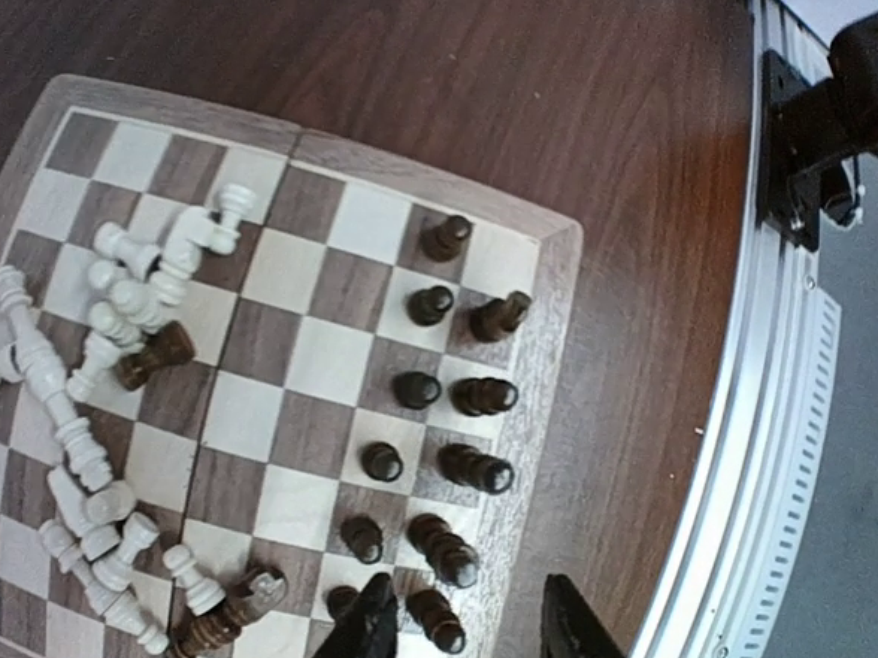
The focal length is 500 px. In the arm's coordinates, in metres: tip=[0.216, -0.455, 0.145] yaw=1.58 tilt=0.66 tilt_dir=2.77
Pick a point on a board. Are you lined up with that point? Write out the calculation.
Board: at (235, 448)
Going straight down, the gripper lands at: (396, 513)
Error right in the picture ≈ -0.066 m
Error up in the picture ≈ 0.025 m
Picture right, in the arm's axes = (cos(yaw), sin(yaw)) = (cos(1.58), sin(1.58)) = (-0.009, 1.000)
Picture up, in the arm's axes = (-sin(yaw), cos(yaw)) = (-1.000, -0.009)
Move = error right × picture right + error up × picture up = -0.066 × (-0.009, 1.000) + 0.025 × (-1.000, -0.009) = (-0.024, -0.066) m
New position = tip + move = (0.216, -0.455) + (-0.024, -0.066) = (0.192, -0.521) m
Distance to move = √((-0.024)² + (-0.066)²) = 0.070 m
Lined up (within 0.02 m)? 0.070 ≥ 0.02, so no
